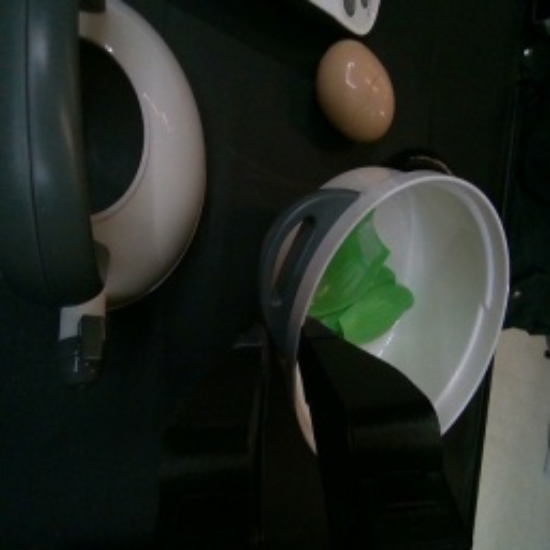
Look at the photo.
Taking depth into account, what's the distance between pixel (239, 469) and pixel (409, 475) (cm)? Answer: The distance is about 3.6cm.
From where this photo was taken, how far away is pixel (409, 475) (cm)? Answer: Its depth is about 7.1cm.
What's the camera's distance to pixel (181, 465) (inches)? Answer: Its depth is about 2.7in.
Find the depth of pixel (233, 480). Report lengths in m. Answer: Close to 0.070m.
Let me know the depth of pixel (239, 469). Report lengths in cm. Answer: Roughly 7.0cm from the viewpoint.
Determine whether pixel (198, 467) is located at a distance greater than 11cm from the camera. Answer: no
